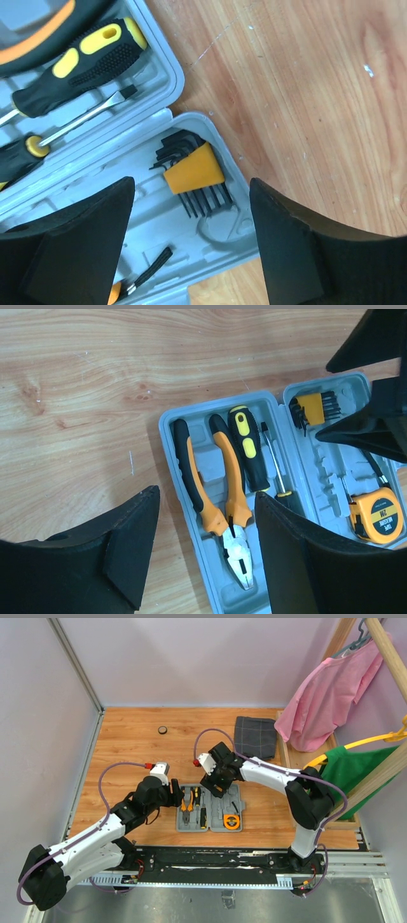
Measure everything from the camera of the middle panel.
estimated depth of the yellow-and-black screwdriver at pixel (247, 451) = 231 millimetres
estimated depth of the pliers at pixel (235, 493) = 227 millimetres
estimated depth of the spot at pixel (94, 558) = 66 millimetres
estimated depth of the spot at pixel (235, 572) = 218 millimetres
estimated depth of the spot at pixel (105, 424) = 221 millimetres
estimated depth of the slim screwdriver at pixel (284, 498) = 240 millimetres
the spot at pixel (99, 351) vs the spot at pixel (395, 462) nearer camera = The spot at pixel (99, 351)
